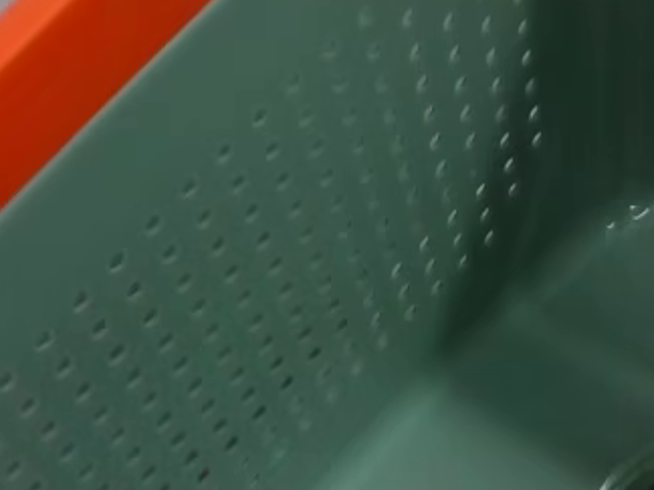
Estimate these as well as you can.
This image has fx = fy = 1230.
Determine whether the point at (562, 236) is positioned farther from the camera than the bin @ (162, 480). Reply YES or NO. Answer: YES
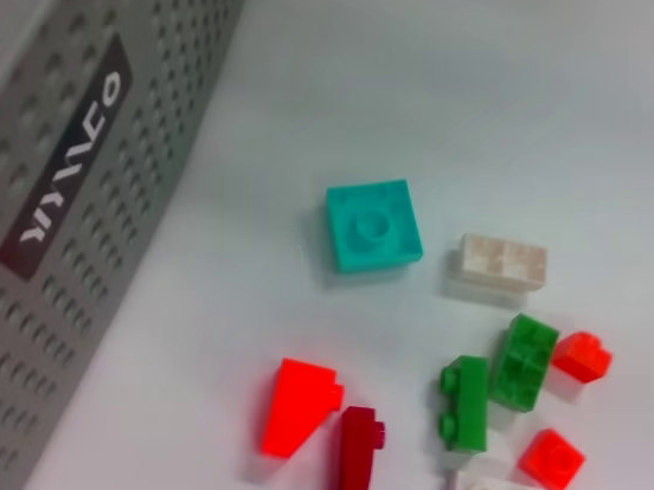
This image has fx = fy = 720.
Determine whether the point at (76, 252) is positioned farther from the camera than the point at (365, 88). Reply YES or NO. Answer: NO
